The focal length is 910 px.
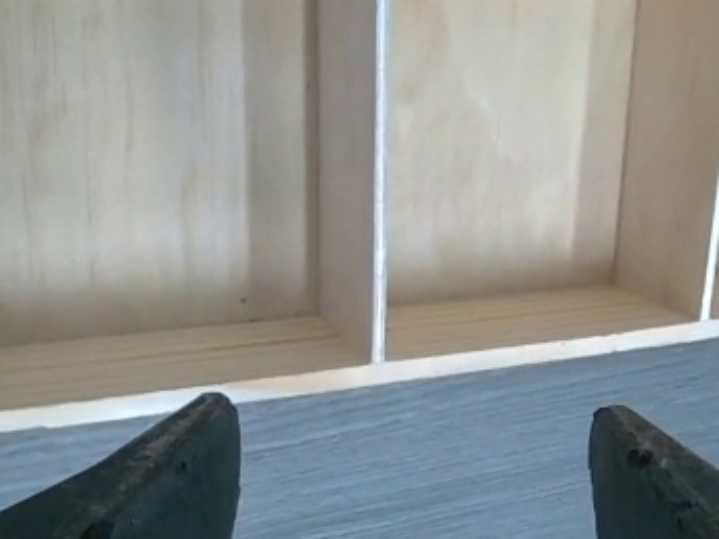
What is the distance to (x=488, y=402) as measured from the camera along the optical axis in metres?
0.31

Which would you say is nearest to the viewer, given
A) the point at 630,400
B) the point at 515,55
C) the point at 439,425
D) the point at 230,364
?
the point at 230,364

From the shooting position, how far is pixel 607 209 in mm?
302

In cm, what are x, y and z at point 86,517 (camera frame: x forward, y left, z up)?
(9.4, 2.8, -2.6)

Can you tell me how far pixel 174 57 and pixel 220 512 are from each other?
5.70 inches

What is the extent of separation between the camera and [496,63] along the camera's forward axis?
0.906 feet

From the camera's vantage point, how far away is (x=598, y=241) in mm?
304

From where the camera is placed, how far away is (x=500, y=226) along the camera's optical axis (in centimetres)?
29.0

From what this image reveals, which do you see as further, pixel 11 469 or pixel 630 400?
pixel 630 400

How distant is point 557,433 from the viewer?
32.2 cm

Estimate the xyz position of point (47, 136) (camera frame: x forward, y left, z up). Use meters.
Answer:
(0.237, 0.079, 0.034)

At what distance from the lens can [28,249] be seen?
0.24m

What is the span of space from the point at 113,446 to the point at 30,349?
0.04 m

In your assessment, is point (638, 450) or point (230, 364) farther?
point (230, 364)

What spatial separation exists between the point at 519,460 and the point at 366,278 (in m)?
0.12

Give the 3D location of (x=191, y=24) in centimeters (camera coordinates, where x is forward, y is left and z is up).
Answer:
(24.3, 4.3, 6.4)

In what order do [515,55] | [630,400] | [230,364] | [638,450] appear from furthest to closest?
[630,400]
[515,55]
[230,364]
[638,450]

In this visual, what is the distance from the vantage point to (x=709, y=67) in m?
0.26

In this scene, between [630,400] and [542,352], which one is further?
[630,400]

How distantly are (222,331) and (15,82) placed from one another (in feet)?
0.27

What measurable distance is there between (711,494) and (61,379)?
0.553ft

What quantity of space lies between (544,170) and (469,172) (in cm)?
2.7

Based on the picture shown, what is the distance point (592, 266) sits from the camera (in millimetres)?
305
